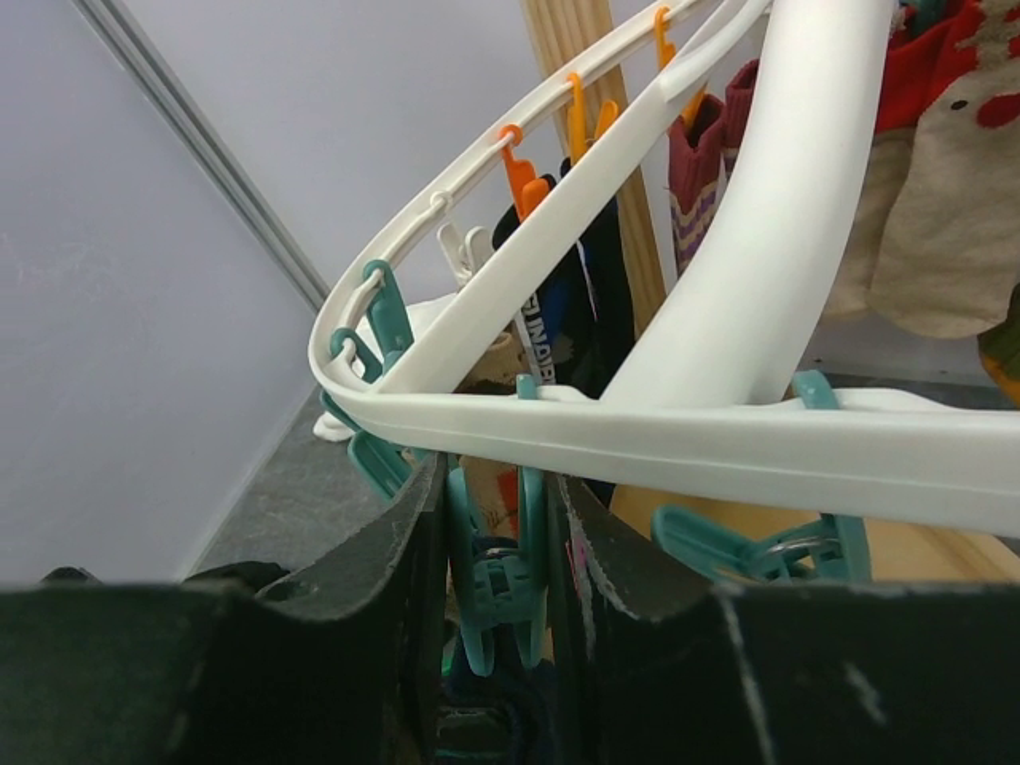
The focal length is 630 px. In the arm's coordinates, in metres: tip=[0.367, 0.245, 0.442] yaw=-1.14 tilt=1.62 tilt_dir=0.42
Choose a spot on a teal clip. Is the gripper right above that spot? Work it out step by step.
Teal clip: at (502, 590)
Going straight down, the gripper lands at: (499, 470)
Offset right in the picture ≈ -0.002 m
Offset up in the picture ≈ -0.026 m
Picture right, in the arm's axes = (cos(yaw), sin(yaw)) = (cos(-1.14), sin(-1.14)) = (0.418, -0.909)
Picture up, in the arm's axes = (-sin(yaw), cos(yaw)) = (0.909, 0.418)
Move = offset right × picture right + offset up × picture up = -0.002 × (0.418, -0.909) + (-0.026) × (0.909, 0.418) = (-0.024, -0.009) m
New position = tip + move = (0.367, 0.245) + (-0.024, -0.009) = (0.343, 0.236) m
Length of the move = √((-0.024)² + (-0.009)²) = 0.026 m
Lined up (within 0.02 m)? 0.026 ≥ 0.02, so no
